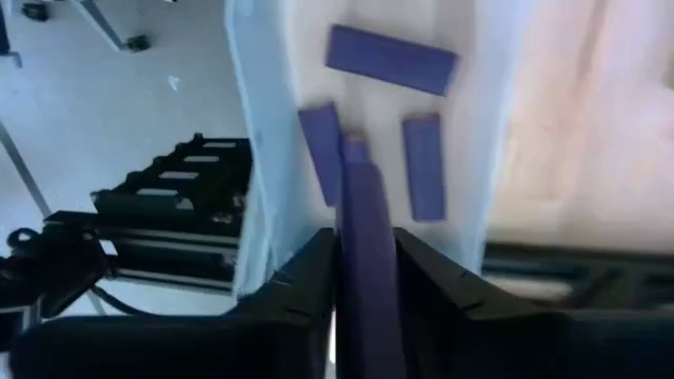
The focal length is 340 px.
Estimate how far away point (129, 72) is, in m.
1.204
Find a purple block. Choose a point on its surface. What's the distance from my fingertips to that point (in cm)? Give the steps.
Where the fingertips would meet: at (369, 245), depth ≈ 10.9 cm
Purple block: at (405, 63), depth ≈ 19.9 cm
Forward = object depth - fingertip depth = 19.9 - 10.9 = 9.0 cm
Right of the fingertips ≈ 3.0 cm
Down from the fingertips ≈ -9.0 cm
Total distance = sqrt(forward^2 + right^2 + down^2) = sqrt(9.0^2 + 3.0^2 + (-9.0)^2) = 13.1 cm
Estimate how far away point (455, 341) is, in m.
0.063
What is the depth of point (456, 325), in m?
0.063
